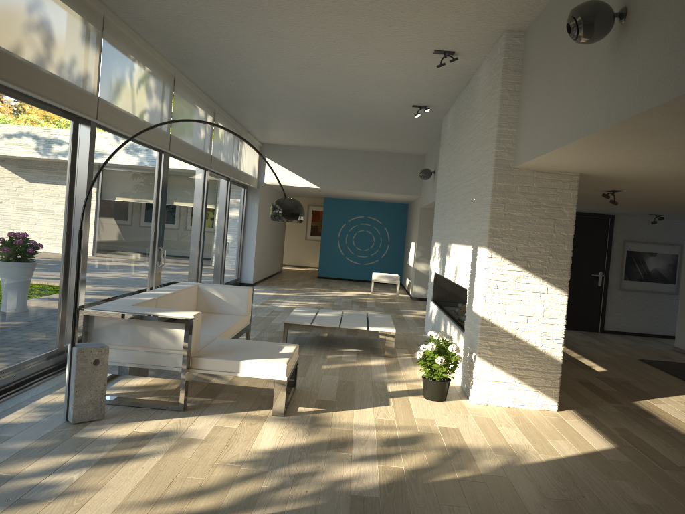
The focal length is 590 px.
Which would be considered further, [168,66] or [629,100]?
[168,66]

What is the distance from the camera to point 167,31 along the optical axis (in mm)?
5516

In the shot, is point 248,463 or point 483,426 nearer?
point 248,463

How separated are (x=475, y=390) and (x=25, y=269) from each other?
3.62m

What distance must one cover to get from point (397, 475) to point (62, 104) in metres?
3.53

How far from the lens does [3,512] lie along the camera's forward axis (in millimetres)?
2560

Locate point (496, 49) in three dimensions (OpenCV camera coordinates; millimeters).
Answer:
(1315, -1708, 5082)

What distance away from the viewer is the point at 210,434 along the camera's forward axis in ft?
12.1

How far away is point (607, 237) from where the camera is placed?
976 cm

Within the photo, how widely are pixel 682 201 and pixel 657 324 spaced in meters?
4.02

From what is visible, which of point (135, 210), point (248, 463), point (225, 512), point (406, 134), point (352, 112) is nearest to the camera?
point (225, 512)

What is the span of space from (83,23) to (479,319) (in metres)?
3.93

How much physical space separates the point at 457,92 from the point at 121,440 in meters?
5.23

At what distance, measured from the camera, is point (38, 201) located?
14.8 feet

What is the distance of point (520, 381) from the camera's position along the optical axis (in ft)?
15.9

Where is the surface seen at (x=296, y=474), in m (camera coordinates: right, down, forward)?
(-0.25, 1.22, 3.20)

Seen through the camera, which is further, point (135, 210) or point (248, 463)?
point (135, 210)

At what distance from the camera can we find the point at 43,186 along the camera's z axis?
4548mm

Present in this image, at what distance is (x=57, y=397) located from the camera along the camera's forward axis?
417 centimetres

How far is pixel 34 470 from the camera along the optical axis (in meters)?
2.99

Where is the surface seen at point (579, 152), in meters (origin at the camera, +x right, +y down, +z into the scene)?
(1.52, -0.62, 3.81)

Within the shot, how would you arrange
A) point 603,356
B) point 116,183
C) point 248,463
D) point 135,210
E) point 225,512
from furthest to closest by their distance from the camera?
point 603,356 → point 135,210 → point 116,183 → point 248,463 → point 225,512

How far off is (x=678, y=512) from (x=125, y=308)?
3645mm
